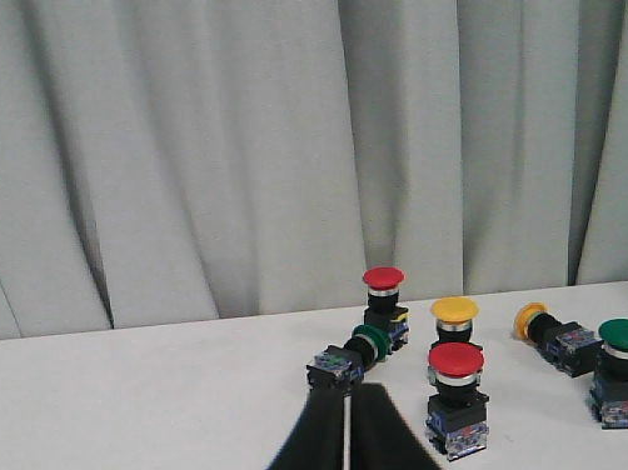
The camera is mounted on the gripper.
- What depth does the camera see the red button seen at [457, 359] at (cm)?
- About 41.8 centimeters from the camera.
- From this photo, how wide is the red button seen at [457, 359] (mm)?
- Roughly 37 millimeters.
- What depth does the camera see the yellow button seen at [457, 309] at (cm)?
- Its depth is about 48.5 centimeters.
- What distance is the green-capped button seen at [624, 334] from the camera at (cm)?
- About 43.1 centimeters from the camera.
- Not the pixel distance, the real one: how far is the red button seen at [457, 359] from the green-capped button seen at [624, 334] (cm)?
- I'd say 12.0 centimeters.
